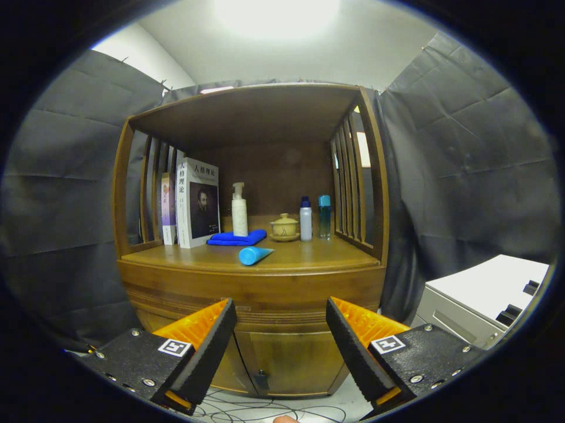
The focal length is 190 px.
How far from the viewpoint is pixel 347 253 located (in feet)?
1.215

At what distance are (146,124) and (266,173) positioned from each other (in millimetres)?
445

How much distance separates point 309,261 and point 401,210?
1.074 m

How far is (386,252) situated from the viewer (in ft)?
0.909

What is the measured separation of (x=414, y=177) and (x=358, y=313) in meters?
1.236

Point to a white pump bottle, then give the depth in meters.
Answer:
(239, 210), 0.568 meters

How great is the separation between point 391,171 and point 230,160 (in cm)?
107.2

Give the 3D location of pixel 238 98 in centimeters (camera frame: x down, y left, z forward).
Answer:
(-27.7, 9.0, 33.5)

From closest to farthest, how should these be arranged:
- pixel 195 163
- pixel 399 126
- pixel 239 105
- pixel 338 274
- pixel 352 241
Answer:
pixel 338 274, pixel 239 105, pixel 352 241, pixel 195 163, pixel 399 126

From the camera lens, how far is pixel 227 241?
1.673 feet

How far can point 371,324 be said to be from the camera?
0.089 metres

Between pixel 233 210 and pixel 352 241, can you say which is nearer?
pixel 352 241

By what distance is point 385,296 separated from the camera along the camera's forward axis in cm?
111.1

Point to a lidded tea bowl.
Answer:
(284,227)

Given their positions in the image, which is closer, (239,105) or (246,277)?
(246,277)

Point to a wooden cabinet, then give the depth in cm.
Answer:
(255, 282), 29.1 cm

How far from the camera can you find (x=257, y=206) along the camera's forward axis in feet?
2.226

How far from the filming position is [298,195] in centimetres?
67.1

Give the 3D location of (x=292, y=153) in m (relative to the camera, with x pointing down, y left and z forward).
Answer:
(-0.240, -0.036, 0.667)

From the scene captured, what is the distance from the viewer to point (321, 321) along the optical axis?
286 mm

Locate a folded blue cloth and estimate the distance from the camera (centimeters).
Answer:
(237, 241), 50.8 centimeters
